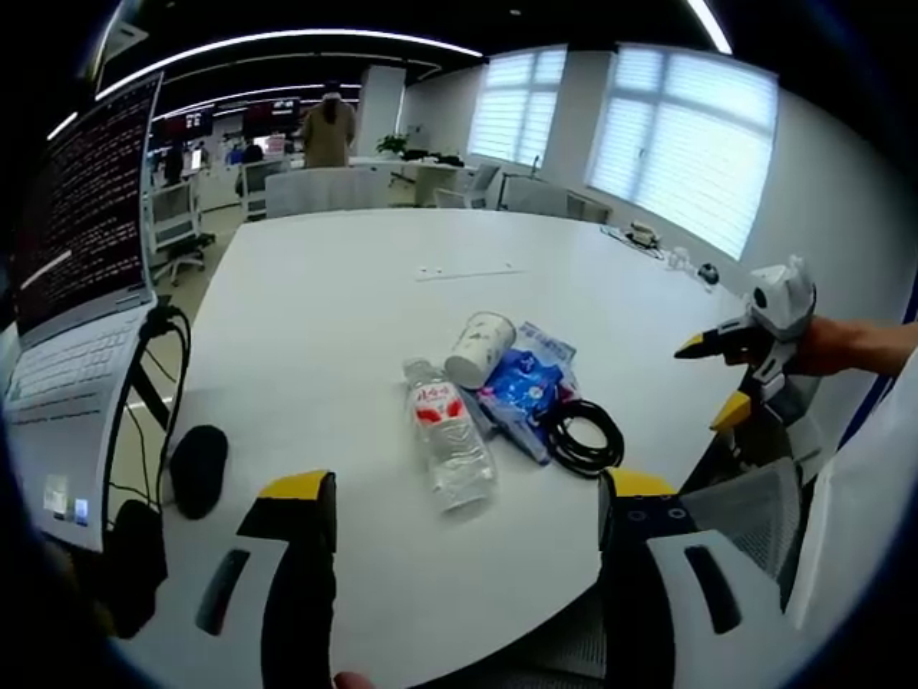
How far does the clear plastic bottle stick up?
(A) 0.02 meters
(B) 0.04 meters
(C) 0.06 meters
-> C
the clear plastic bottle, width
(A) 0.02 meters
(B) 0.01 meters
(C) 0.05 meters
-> C
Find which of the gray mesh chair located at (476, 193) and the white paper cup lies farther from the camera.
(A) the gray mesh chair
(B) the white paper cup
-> A
